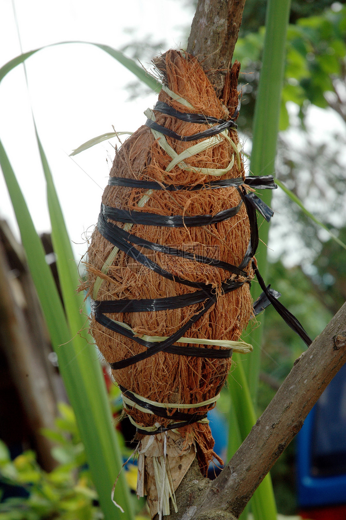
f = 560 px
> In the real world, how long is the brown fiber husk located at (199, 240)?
240 mm
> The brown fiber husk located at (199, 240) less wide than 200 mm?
Yep
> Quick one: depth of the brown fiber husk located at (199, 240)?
317 mm
